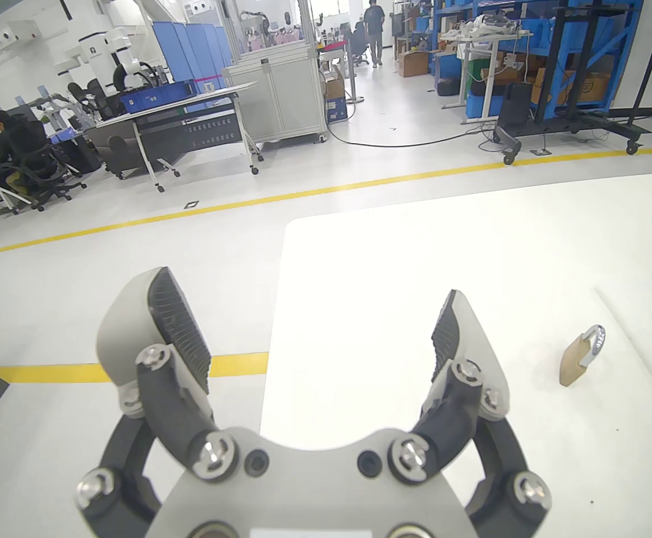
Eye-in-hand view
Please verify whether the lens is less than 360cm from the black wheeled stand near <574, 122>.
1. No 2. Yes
2. Yes

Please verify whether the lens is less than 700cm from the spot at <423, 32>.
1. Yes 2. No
1. Yes

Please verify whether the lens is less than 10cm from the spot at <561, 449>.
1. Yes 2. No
2. No

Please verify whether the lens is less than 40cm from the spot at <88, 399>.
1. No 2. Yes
1. No

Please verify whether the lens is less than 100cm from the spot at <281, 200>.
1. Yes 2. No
2. No

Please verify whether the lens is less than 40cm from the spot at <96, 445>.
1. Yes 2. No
2. No

